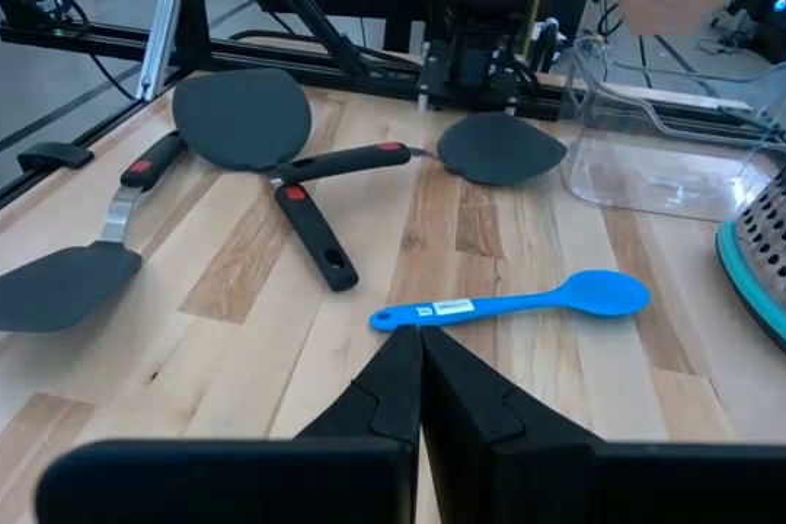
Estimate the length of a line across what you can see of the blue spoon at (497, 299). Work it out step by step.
Real span ≈ 18.8 cm
Opposite edges: (389, 306), (648, 290)
Span in the image = sqrt((648 - 389)^2 + (306 - 290)^2) = 259 px
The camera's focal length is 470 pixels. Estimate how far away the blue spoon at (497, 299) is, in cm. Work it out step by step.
Distance = focal length * real span / span in the image = 470 * 18.8 / 259 = 34.1 cm
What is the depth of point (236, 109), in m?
0.451
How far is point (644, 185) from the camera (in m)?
0.474
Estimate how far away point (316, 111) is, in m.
0.559
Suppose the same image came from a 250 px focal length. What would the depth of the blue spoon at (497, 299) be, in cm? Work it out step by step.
Distance = focal length * real span / span in the image = 250 * 18.8 / 259 = 18.1 cm
